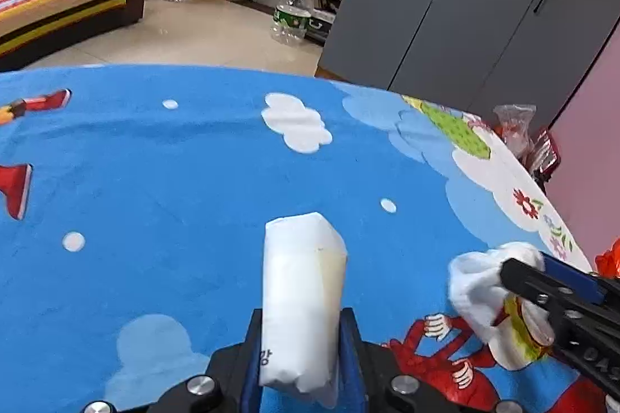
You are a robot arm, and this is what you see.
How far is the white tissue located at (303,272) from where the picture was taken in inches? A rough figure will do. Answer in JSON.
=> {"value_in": 5}
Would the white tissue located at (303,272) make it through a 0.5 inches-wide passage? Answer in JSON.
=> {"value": false}
